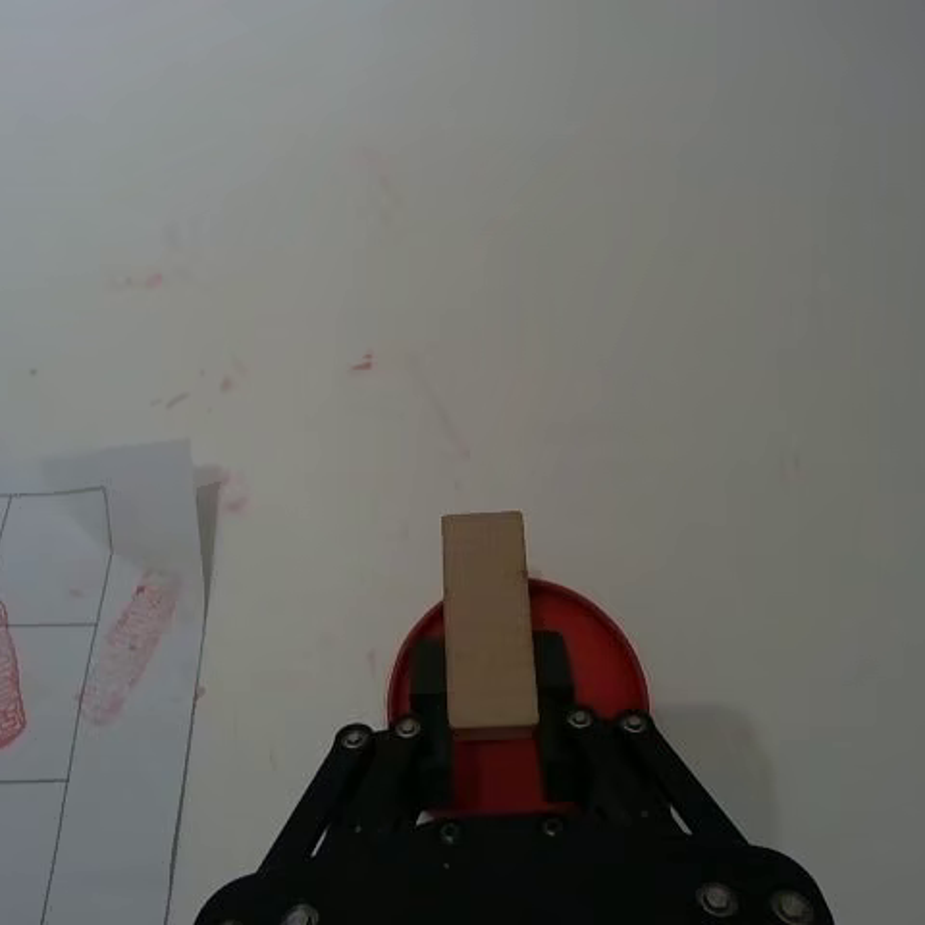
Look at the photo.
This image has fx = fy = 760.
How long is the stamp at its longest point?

It measures roughly 0.049 m.

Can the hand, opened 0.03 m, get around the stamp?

yes

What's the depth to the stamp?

Somewhere near 0.163 m.

